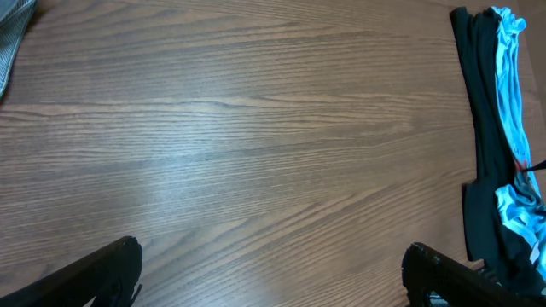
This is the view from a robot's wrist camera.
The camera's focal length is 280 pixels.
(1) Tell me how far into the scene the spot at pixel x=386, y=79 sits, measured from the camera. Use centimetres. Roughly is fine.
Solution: Roughly 51 cm from the viewpoint.
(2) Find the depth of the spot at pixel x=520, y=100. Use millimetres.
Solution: 670 mm.
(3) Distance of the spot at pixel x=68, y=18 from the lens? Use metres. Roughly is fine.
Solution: It's 0.30 m away.
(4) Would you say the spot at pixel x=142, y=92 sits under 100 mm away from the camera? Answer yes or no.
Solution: No
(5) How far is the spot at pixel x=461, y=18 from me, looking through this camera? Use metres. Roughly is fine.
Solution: About 0.62 m.
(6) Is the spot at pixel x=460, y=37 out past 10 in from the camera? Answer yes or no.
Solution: Yes
